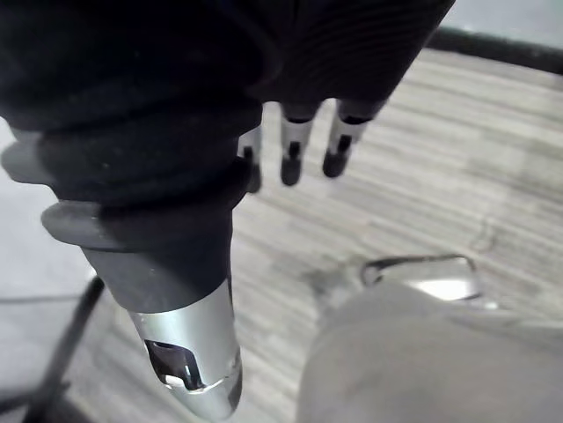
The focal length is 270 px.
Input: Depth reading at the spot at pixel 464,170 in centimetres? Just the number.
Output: 53.6
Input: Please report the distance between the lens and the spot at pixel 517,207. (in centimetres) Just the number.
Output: 50.0
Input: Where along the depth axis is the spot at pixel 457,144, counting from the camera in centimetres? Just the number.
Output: 54.8
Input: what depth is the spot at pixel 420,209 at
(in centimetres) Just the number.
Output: 54.9
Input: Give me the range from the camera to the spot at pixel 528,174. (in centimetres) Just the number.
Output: 50.3
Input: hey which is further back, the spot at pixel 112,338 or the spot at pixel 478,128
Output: spot at pixel 112,338
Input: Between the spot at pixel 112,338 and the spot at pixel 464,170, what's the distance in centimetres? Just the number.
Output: 97.0
